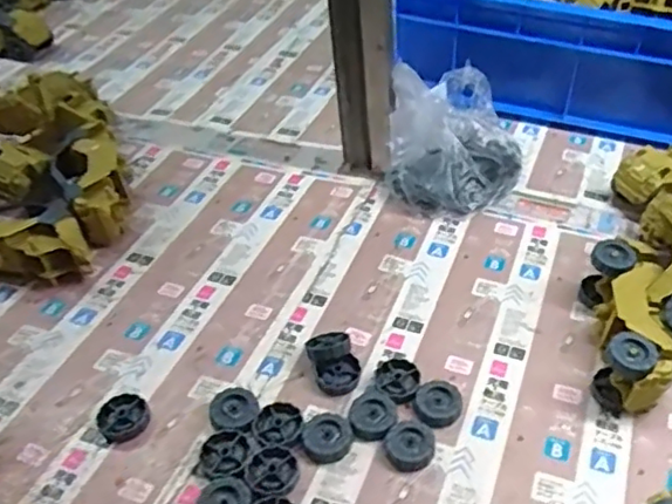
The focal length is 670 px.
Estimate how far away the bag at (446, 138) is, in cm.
72.3
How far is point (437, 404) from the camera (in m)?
0.540
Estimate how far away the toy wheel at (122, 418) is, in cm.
53.7
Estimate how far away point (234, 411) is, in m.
0.528
